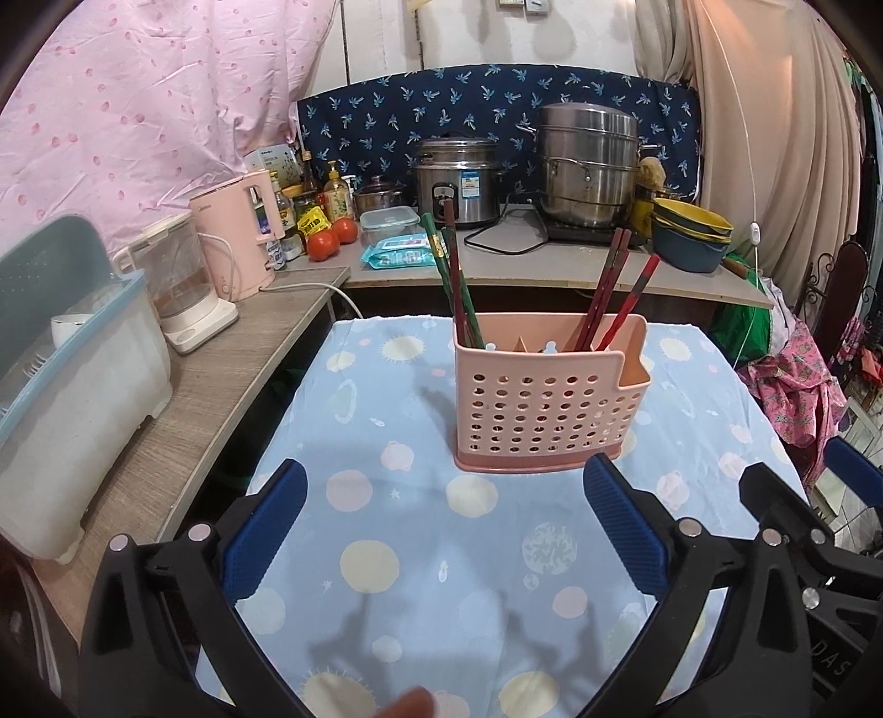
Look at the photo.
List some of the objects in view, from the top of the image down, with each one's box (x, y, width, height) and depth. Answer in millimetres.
- stainless steel steamer pot: [521, 103, 118, 126]; 652 mm
- silver rice cooker: [413, 137, 89, 89]; 793 mm
- pink electric kettle: [189, 170, 95, 132]; 514 mm
- chopstick: [443, 198, 42, 151]; 293 mm
- yellow plastic basin: [655, 198, 78, 39]; 708 mm
- clear plastic container: [360, 207, 62, 39]; 787 mm
- white coffee maker: [112, 211, 126, 144]; 476 mm
- chopstick: [421, 213, 33, 103]; 271 mm
- red tomato: [331, 217, 28, 28]; 861 mm
- chopstick: [574, 228, 57, 123]; 268 mm
- red tomato: [307, 229, 32, 33]; 779 mm
- blue wet wipes pack: [361, 233, 74, 37]; 700 mm
- chopstick: [597, 255, 62, 96]; 234 mm
- pink plastic basket: [455, 313, 196, 160]; 275 mm

